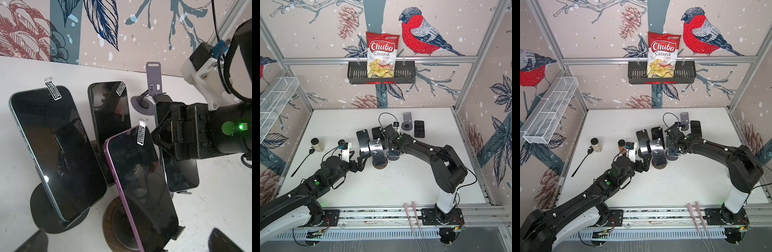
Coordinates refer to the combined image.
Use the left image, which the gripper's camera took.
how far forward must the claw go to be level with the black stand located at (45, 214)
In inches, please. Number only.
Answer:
4.2
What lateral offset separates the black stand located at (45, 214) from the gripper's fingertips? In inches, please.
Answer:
left by 4.5
